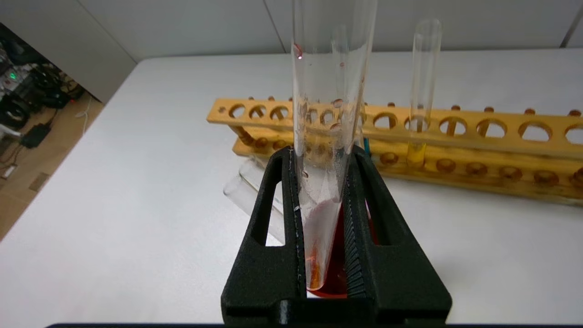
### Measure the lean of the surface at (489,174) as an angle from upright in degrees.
approximately 83°

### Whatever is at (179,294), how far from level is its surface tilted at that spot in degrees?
approximately 0°

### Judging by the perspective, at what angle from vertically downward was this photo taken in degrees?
approximately 38°

